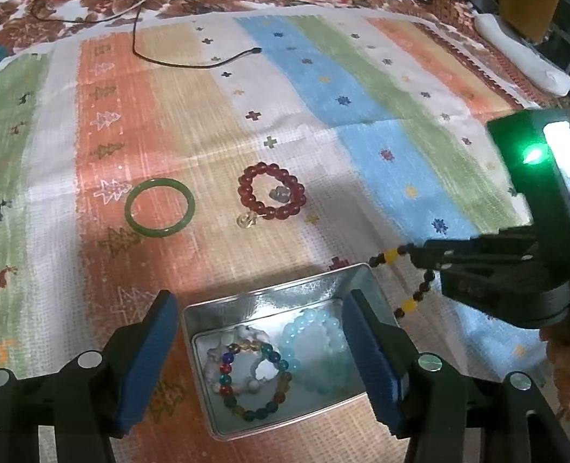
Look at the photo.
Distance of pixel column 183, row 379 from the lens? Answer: approximately 0.232 m
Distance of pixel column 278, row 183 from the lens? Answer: approximately 0.359 m
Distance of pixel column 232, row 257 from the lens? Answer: approximately 0.304 m
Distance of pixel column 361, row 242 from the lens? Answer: approximately 0.332 m
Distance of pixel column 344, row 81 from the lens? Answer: approximately 0.495 m
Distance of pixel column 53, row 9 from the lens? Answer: approximately 0.524 m
